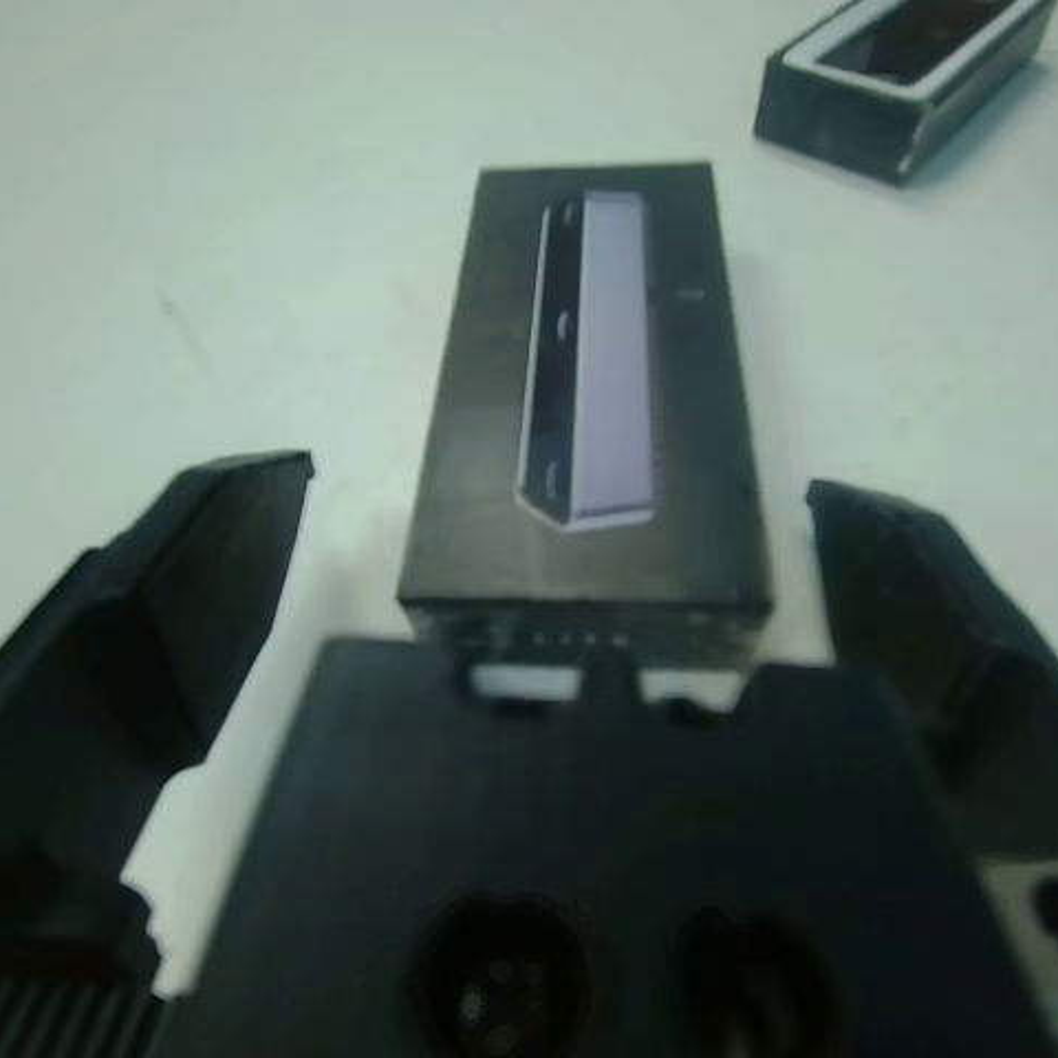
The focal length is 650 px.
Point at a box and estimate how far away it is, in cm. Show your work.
Location: (587, 508)
Edges: (433, 416), (746, 416)
Size in pixels = 746 - 433 = 313 px
Physical size ≈ 5.4 cm
Distance from the camera = focal length · physical size / size in pixels = 650 · 5.4 / 313 = 11.2 cm
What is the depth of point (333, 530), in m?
0.131
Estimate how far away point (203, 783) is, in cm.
10.5
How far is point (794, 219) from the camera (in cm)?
17.6
